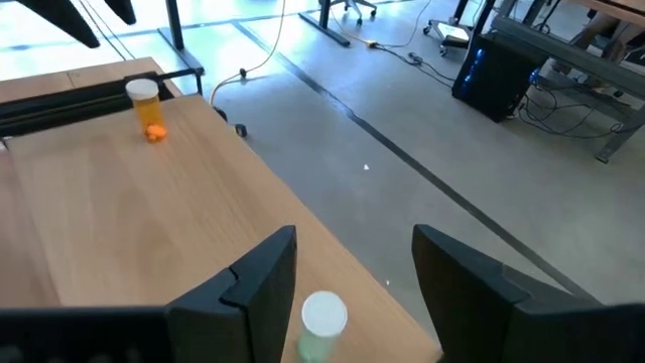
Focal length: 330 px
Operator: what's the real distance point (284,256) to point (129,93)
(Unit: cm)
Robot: 29.9 centimeters
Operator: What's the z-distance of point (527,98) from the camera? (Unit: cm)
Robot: 269.0 centimeters
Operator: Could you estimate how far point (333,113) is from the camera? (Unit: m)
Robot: 2.213 meters
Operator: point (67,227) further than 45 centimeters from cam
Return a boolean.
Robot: false
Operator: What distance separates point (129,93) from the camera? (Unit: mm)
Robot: 303 millimeters
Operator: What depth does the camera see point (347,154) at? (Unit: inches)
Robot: 76.1 inches
